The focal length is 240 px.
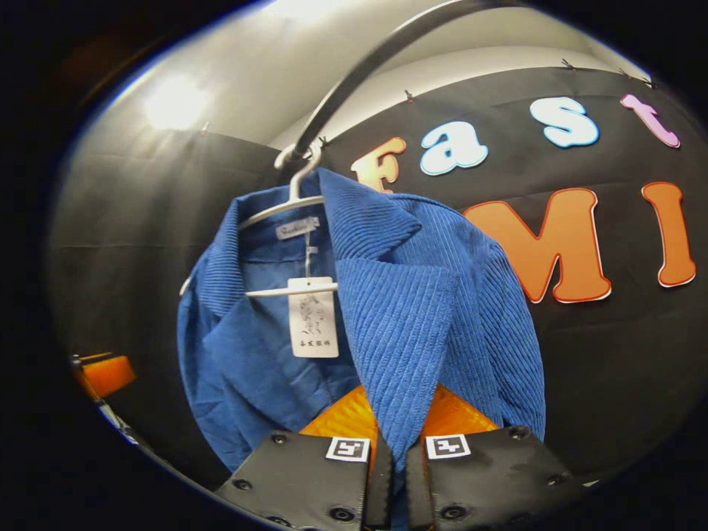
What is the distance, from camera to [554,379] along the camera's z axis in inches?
14.41

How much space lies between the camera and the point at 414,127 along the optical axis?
31.35 inches

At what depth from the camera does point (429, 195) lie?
72.7 centimetres

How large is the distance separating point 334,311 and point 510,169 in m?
0.639

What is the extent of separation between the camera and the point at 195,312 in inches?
10.80

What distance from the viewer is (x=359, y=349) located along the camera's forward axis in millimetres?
106

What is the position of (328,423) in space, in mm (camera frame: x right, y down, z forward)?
(-14, 75, 79)

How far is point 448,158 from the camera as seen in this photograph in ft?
2.211

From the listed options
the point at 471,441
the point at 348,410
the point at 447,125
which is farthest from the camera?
the point at 447,125

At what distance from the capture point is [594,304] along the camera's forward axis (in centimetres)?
32.8

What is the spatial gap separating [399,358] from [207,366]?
0.312 m

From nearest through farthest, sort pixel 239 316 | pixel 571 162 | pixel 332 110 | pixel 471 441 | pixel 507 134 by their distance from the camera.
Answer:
pixel 471 441 → pixel 332 110 → pixel 239 316 → pixel 571 162 → pixel 507 134

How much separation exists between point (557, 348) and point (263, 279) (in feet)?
2.127

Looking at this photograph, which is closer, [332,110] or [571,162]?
[332,110]

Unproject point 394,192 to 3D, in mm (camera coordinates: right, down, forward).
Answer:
(148, -318, 848)

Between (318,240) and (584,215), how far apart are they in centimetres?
60.0

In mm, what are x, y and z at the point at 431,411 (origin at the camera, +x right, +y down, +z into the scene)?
(33, 77, 85)

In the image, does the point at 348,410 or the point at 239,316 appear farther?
the point at 239,316

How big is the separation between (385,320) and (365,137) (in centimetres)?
119.9

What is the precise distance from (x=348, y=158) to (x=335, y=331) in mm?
1120

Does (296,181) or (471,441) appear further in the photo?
(296,181)

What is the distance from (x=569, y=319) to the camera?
1.230ft

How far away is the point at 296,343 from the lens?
25.2 centimetres
